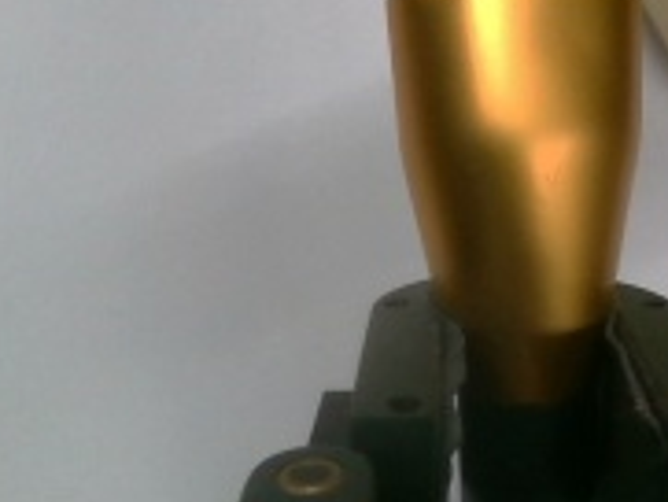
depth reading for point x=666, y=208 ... 181 mm
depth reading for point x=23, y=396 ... 165 mm
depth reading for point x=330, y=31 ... 189 mm
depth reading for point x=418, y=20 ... 70 mm
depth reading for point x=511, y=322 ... 73 mm
